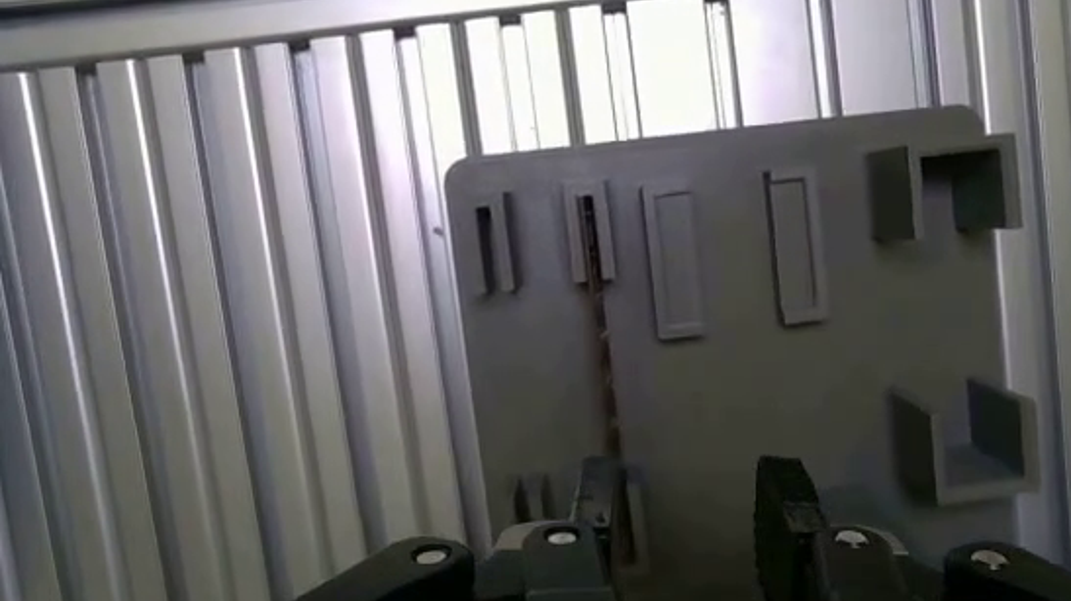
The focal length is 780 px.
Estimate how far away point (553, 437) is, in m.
0.30
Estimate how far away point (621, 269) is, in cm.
29.2
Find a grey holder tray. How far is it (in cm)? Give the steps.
Location: (797, 271)
Endpoints: (478, 430), (1000, 373)
Apparent size = √((1000 − 478)² + (430 − 373)²) = 525 px
Real size ≈ 20.5 cm
Distance from the camera = focal length × real size ÷ apparent size = 780 × 20.5 ÷ 525 = 30.5 cm
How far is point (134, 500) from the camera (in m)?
0.30
